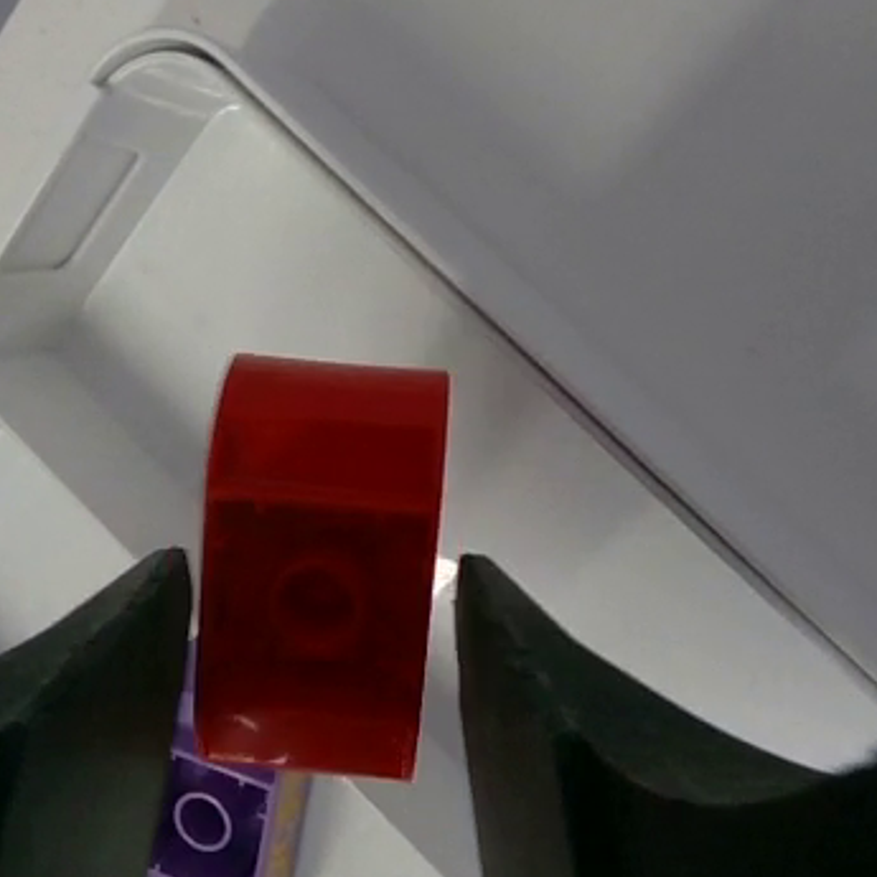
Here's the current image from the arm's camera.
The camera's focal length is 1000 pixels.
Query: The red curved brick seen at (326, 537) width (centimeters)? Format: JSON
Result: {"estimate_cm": 3.1}
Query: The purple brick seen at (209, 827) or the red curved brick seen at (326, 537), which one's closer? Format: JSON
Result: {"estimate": "red curved brick"}
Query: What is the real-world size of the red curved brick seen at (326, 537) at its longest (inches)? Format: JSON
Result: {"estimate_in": 2.3}
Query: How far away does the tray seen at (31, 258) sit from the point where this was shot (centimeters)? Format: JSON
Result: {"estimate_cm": 19.4}
